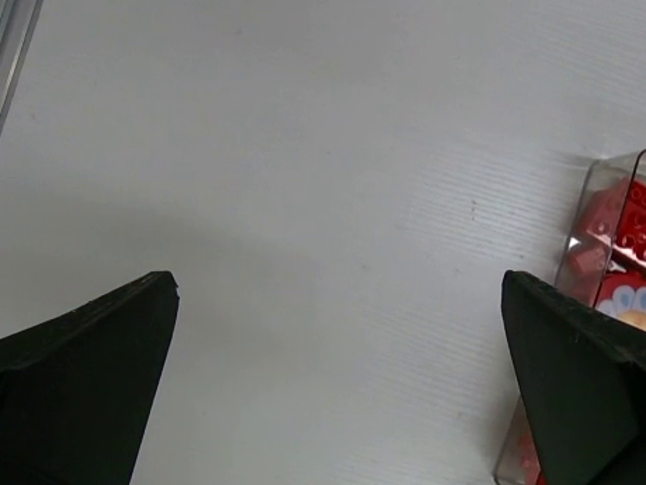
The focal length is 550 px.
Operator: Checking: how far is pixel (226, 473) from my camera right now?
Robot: Its depth is about 0.367 metres.
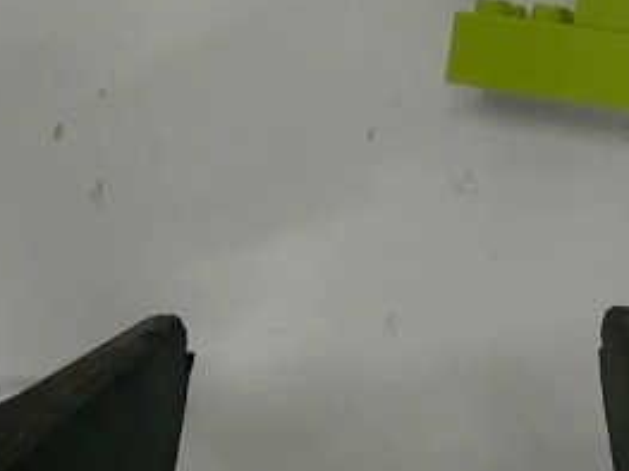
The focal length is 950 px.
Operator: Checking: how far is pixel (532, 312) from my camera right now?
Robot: Its depth is about 0.277 metres.
